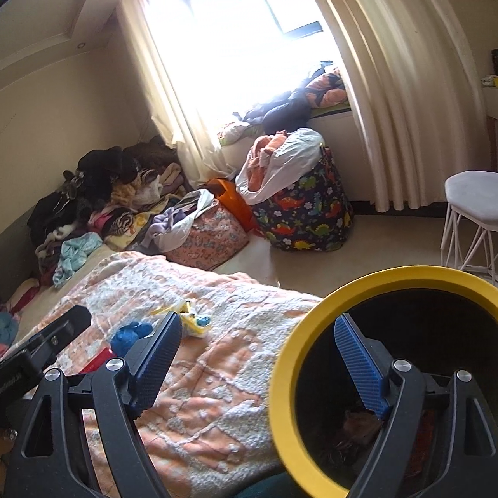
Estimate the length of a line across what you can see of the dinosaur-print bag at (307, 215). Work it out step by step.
Real span ≈ 49.0 cm
Opposite edges: (273, 245), (342, 187)
Span in the image = √((342 − 273)² + (245 − 187)²) = 90 px
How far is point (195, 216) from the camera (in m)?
1.372
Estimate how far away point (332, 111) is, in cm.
107.0
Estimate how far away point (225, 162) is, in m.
1.695
